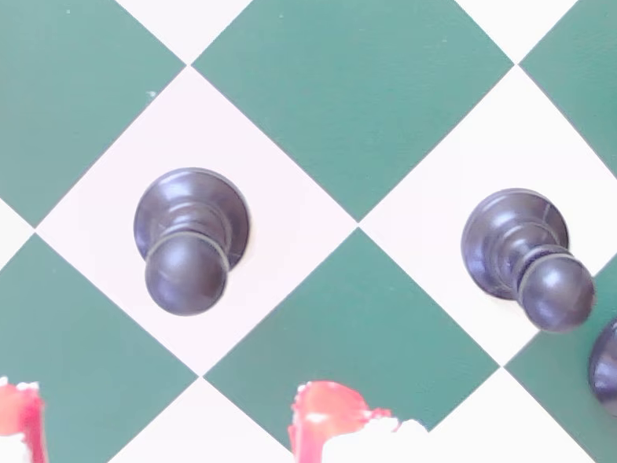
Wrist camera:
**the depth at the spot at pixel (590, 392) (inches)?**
Approximately 6.7 inches.

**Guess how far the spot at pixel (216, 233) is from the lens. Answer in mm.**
The spot at pixel (216, 233) sits about 145 millimetres away.

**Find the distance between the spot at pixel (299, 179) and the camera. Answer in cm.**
The camera is 15.6 centimetres from the spot at pixel (299, 179).

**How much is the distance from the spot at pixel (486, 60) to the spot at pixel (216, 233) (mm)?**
Best guess: 52 millimetres.

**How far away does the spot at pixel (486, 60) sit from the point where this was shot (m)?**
It's about 0.153 metres away.

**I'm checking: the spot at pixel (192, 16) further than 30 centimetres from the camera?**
No

